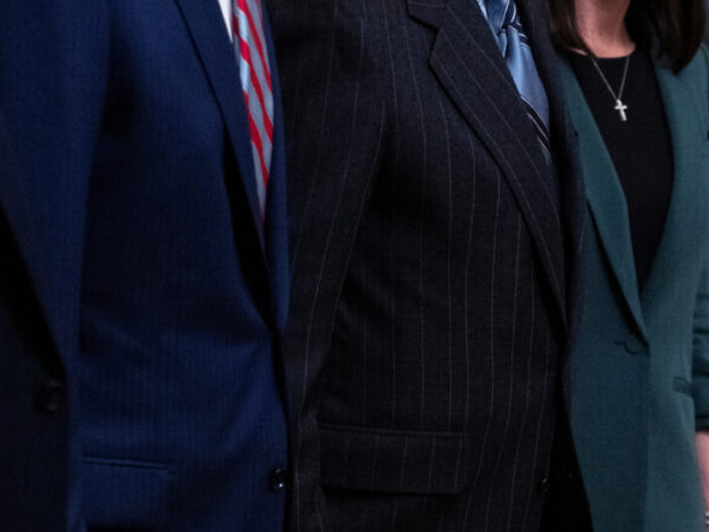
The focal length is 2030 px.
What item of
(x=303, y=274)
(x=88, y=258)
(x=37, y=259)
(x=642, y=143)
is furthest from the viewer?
(x=642, y=143)

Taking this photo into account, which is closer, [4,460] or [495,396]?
[4,460]

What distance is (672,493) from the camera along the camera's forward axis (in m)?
2.12

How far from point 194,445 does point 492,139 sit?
1.49 feet

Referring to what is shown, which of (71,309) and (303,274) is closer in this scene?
(71,309)

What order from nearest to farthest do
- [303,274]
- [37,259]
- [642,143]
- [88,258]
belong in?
[37,259]
[88,258]
[303,274]
[642,143]

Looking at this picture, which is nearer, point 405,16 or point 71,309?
point 71,309

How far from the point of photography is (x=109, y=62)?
1.44 metres

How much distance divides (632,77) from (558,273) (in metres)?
0.40

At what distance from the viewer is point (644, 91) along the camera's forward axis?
2.20 m

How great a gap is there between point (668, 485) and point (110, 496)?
2.59ft

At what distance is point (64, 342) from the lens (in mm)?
1318

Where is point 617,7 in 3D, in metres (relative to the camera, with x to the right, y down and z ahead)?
(0.29, -0.28, 2.20)

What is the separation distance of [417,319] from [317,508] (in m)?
0.20

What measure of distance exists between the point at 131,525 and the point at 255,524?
12 centimetres

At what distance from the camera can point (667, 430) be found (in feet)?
6.94

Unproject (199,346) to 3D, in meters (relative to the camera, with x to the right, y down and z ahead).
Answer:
(-0.11, 0.06, 1.52)

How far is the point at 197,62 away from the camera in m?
1.49

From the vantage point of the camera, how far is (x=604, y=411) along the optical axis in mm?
1984

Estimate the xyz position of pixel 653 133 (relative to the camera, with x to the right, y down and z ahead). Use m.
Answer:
(0.32, -0.14, 2.16)

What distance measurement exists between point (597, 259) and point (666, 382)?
180 mm

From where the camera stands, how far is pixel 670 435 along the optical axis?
212 centimetres

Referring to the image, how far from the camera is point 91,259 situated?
4.84ft
